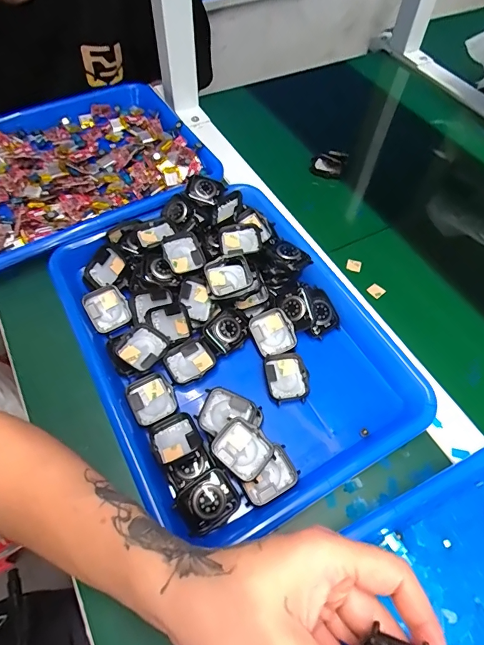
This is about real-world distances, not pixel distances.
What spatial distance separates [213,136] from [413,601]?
607 millimetres

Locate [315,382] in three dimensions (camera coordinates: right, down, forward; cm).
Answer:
(6.8, 5.6, 36.3)

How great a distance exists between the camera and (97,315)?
0.389 metres

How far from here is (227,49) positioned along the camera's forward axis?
1131mm

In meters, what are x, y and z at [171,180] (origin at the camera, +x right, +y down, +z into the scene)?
(-0.086, -0.173, 0.480)

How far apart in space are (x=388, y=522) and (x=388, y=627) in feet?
0.325

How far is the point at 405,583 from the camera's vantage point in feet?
0.635

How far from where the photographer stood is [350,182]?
910 mm

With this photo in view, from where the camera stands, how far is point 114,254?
0.404 meters

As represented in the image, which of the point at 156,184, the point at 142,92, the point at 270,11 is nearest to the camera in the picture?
the point at 156,184

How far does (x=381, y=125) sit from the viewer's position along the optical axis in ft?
2.653

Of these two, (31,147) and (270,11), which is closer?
(31,147)

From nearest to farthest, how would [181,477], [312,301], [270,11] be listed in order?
[181,477] < [312,301] < [270,11]

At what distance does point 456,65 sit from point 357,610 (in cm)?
92.7

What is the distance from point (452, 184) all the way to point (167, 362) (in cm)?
62.6

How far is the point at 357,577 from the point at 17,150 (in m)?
0.589

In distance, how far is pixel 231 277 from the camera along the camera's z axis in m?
0.392

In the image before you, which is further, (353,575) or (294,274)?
(294,274)

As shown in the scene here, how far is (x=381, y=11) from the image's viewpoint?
128.4cm

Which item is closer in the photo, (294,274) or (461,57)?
(294,274)

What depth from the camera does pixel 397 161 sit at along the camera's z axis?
1.168m

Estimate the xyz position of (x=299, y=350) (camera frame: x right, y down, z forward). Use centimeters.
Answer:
(5.5, 2.7, 37.6)

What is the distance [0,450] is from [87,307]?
0.155 meters
